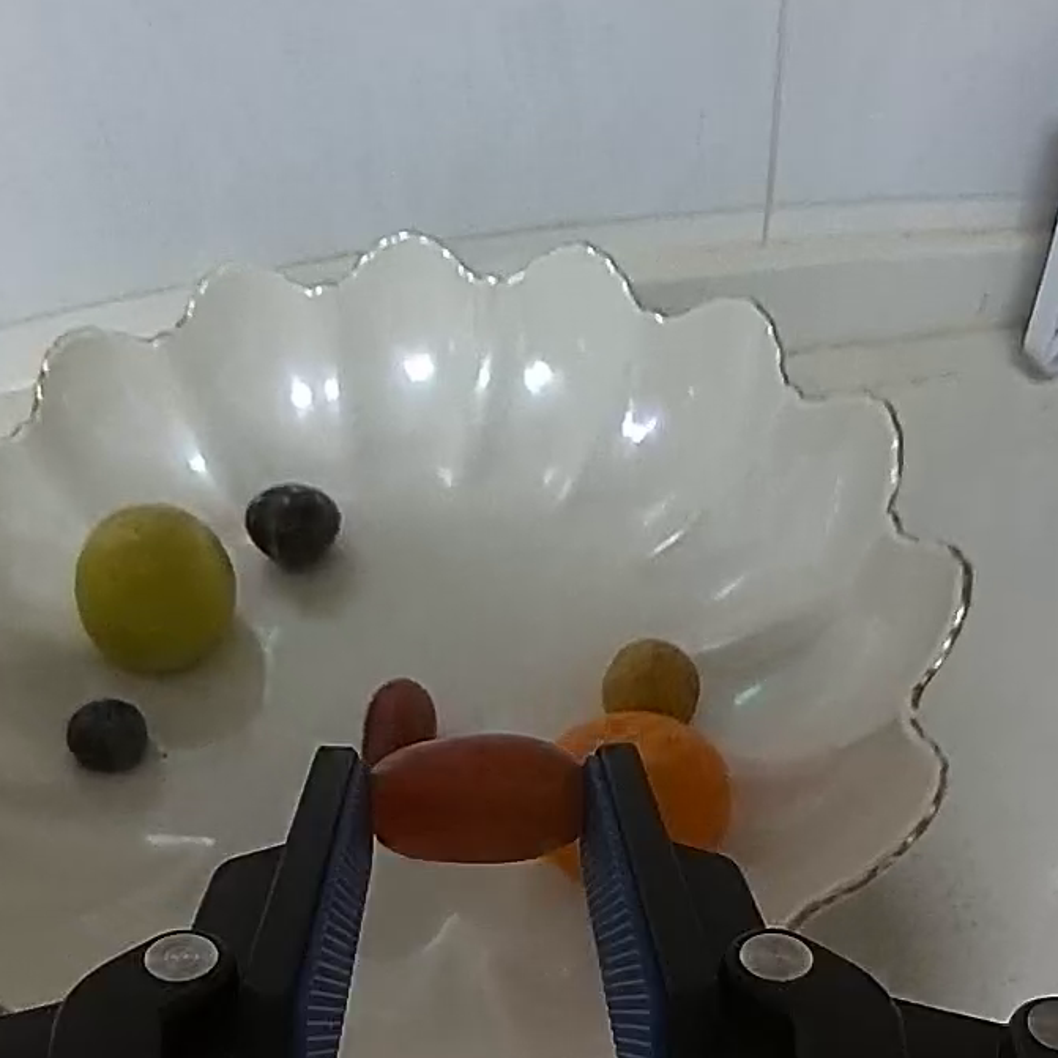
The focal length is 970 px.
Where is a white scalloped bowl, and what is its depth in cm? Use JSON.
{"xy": [560, 470], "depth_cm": 32.4}
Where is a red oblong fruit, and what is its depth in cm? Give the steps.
Location: (491, 797)
Endpoints: (476, 733), (476, 861)
Size in pixels = 861 - 733 = 128 px
Actual size ~ 1.6 cm
Distance = focal length * actual size / size in pixels = 970 * 1.6 / 128 = 12.1 cm
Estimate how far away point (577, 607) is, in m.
0.291
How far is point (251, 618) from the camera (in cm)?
29.4
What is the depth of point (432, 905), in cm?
22.1
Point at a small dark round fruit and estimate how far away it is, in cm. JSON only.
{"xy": [289, 519], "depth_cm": 29.6}
